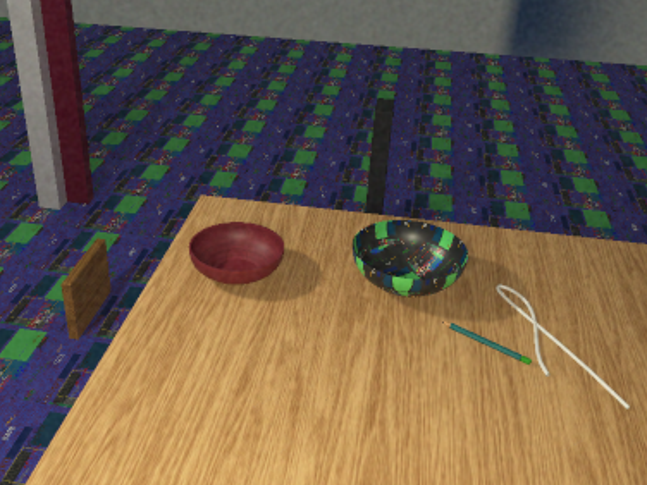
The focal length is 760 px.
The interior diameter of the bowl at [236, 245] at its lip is 13.7 centimeters.
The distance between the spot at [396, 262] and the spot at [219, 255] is 27.7 centimeters.
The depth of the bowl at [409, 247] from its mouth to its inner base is 6.2 centimeters.
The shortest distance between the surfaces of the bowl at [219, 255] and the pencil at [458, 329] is 24.9 centimeters.
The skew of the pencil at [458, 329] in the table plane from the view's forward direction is 54 degrees.
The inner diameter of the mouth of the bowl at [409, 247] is 16.6 centimeters.
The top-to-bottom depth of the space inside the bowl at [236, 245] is 4.5 centimeters.
